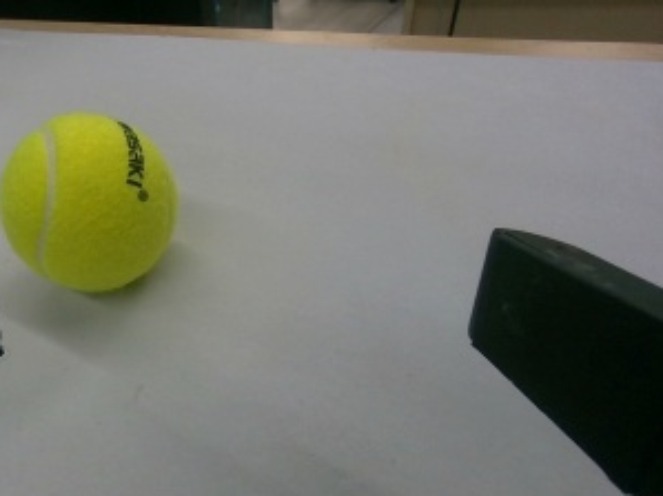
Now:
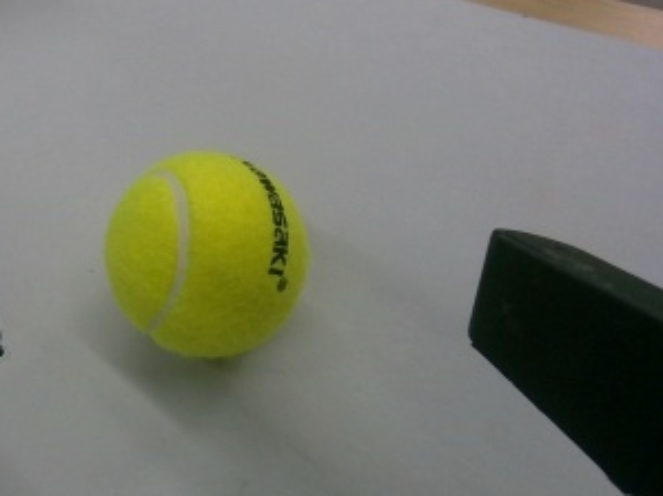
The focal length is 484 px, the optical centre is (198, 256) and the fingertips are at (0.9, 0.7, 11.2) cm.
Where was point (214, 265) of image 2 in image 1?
[76, 177]
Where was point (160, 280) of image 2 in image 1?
[36, 200]
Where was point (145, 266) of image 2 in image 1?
[23, 193]
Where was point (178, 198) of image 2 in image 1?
[46, 135]
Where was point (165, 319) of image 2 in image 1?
[45, 237]
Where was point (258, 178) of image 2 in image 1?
[116, 122]
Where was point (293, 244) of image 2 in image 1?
[150, 166]
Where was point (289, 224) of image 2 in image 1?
[144, 150]
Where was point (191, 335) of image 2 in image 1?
[70, 247]
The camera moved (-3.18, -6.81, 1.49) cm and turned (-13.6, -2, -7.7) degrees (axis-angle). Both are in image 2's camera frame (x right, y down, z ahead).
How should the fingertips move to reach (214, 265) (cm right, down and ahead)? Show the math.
In image 1: (76, 177)
Lens distortion: small
Corrected for the turn = (76, 177) rotated by (13.6, 2, 7.7) degrees = (106, 37)
Disparity in y = 37 - 265 = -228 px
Pixels from centre = 37 - 256 = -219 px
Depth = (focal length * move down - pixels from centre * move ahead) / disparity = (484 * (-6.81) - (-219) * 1.49) / (-228) = (-3296.04 - (-326.31)) / (-228) = -2969.73 / (-228) = 13.0 cm
Right of the camera = (x - centre x) * depth / focal length = (214 - 198) * 13.0 / 484 = 0.4 cm
Down from the camera = (y - centre y) * depth / focal length = (265 - 256) * 13.0 / 484 = 0.2 cm
Offset = (right, down, depth) - fingertips = (0.4, 0.2, 13.0) - (0.9, 0.7, 11.2) = (-0.5, -0.5, 1.8) cm
Between the fingers? no
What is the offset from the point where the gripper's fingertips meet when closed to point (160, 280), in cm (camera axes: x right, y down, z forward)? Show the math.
In image 1: (36, 200)
Lens distortion: small
Corrected for the turn = (36, 200) rotated by (13.6, 2, 7.7) degrees = (62, 58)
Disparity in y = 58 - 280 = -222 px
Pixels from centre = 58 - 256 = -198 px
Depth = (focal length * move down - pixels from centre * move ahead) / disparity = (484 * (-6.81) - (-198) * 1.49) / (-222) = (-3296.04 - (-295.02)) / (-222) = -3001.02 / (-222) = 13.5 cm
Right of the camera = (x - centre x) * depth / focal length = (160 - 198) * 13.5 / 484 = -1.1 cm
Down from the camera = (y - centre y) * depth / focal length = (280 - 256) * 13.5 / 484 = 0.7 cm
Offset = (right, down, depth) - fingertips = (-1.1, 0.7, 13.5) - (0.9, 0.7, 11.2) = (-2.0, 0.0, 2.3) cm
Between the fingers? no
